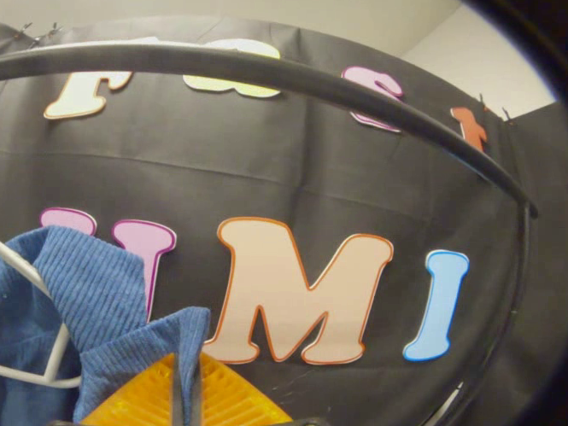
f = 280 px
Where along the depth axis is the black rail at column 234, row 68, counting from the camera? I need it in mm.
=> around 96 millimeters
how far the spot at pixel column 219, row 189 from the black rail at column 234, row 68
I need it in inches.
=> around 15.8 inches
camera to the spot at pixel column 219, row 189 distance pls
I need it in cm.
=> around 48.4 centimeters
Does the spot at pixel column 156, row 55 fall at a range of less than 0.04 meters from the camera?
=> no
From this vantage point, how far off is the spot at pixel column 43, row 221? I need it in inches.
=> around 15.8 inches
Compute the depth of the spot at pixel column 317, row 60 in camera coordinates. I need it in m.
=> around 0.643 meters
